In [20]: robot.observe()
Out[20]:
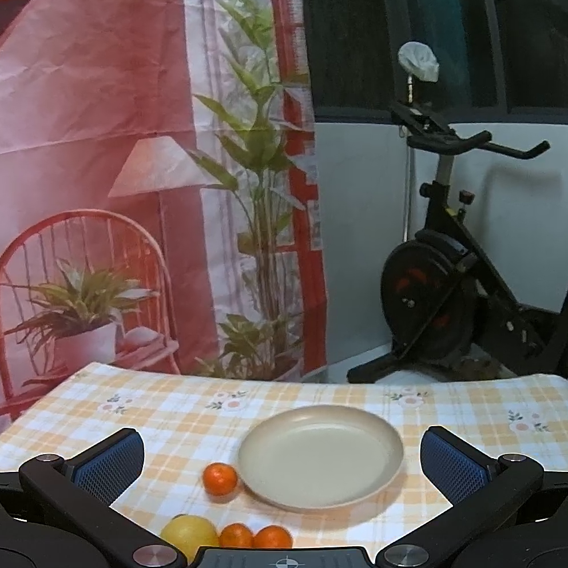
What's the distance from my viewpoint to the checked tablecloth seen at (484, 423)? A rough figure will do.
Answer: roughly 21 inches
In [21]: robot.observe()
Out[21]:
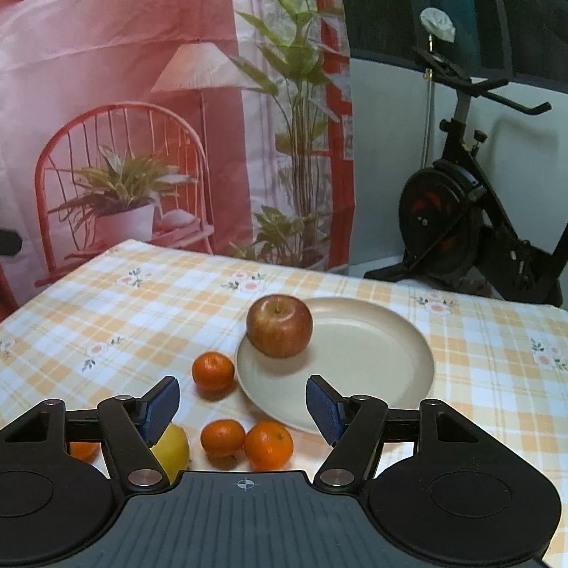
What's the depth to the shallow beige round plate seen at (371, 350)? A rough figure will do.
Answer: roughly 13 inches
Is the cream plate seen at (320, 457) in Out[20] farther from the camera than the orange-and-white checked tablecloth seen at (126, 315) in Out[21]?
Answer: yes
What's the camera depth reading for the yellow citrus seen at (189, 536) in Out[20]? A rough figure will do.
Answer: roughly 14 inches
